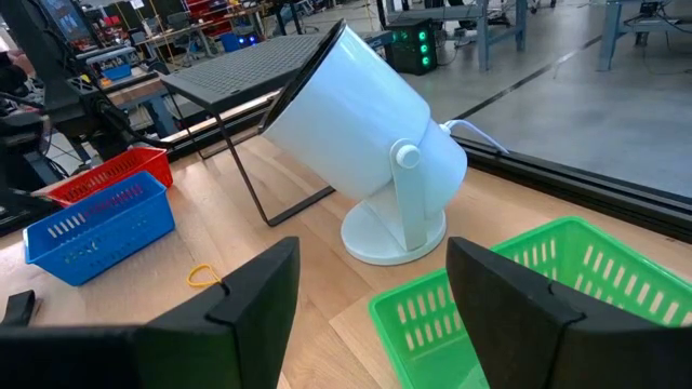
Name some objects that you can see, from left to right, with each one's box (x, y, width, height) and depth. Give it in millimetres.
- blue plastic basket: [24, 172, 151, 114]; 377 mm
- blue plastic basket: [102, 64, 30, 17]; 2085 mm
- white spotlight lamp: [261, 21, 206, 244]; 234 mm
- green plastic basket: [370, 217, 322, 172]; 228 mm
- black computer tower: [386, 19, 52, 57]; 3151 mm

